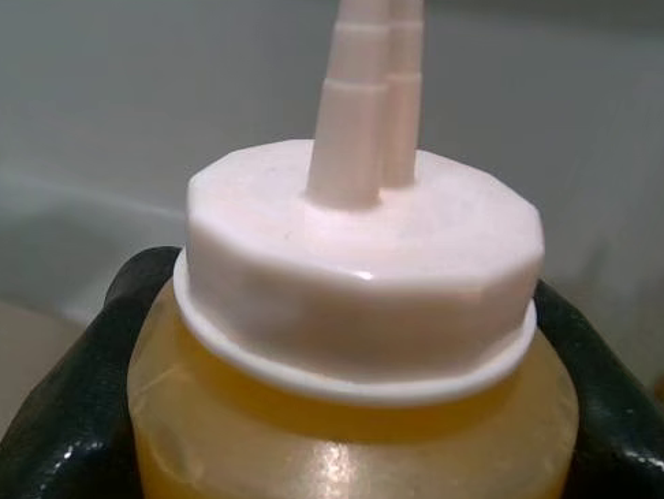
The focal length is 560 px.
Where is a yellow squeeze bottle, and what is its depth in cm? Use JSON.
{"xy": [312, 379], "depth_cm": 5.4}
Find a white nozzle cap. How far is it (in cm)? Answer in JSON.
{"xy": [320, 315], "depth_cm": 5.2}
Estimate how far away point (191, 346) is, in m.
0.059
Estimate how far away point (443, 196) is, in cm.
6.4
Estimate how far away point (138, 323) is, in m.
0.066
